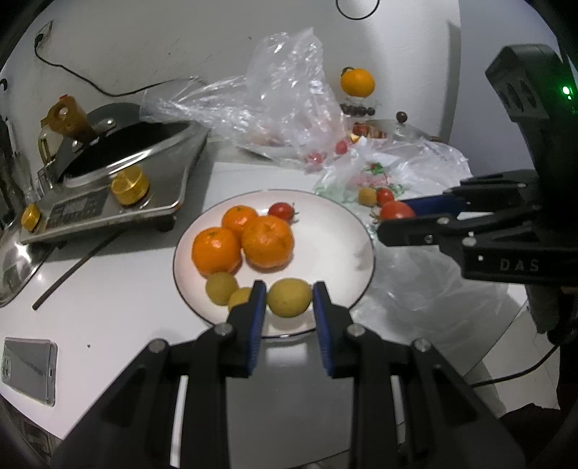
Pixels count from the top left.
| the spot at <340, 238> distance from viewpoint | 22.1 cm. |
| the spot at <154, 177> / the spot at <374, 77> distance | 74.6 cm. |
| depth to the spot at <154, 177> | 20.0 cm. |
